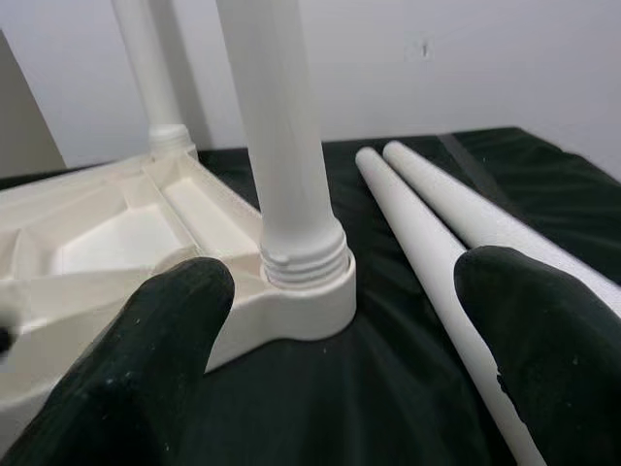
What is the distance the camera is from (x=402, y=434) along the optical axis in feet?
0.525

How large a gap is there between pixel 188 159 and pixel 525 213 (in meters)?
0.333

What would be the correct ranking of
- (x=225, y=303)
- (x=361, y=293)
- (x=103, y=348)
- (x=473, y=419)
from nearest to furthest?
(x=103, y=348) → (x=225, y=303) → (x=473, y=419) → (x=361, y=293)

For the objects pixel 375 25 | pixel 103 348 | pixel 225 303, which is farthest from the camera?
pixel 375 25

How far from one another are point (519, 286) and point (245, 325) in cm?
15.4

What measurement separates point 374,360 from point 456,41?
0.425m

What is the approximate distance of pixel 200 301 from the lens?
0.268ft

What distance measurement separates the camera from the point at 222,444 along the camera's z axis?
0.165 meters

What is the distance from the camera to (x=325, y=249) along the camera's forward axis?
0.203 m

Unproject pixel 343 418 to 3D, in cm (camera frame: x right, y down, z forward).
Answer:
(1.4, 8.2, 17.0)

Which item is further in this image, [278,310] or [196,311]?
[278,310]

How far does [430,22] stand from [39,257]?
0.472m

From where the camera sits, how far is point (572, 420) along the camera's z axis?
0.199 feet

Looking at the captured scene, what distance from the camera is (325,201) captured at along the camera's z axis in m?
0.202

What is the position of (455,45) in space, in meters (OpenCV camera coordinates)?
(0.175, -0.221, 0.473)

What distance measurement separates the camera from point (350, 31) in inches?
18.61

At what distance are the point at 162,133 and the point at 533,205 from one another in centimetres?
43.1

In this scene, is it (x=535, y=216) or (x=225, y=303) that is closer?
(x=225, y=303)

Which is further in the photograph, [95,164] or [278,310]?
[95,164]

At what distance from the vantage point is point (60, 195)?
36.2 cm

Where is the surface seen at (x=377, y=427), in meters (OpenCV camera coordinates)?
(0.028, 0.083, 0.164)

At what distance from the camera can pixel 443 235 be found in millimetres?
242

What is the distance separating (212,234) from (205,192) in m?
0.084
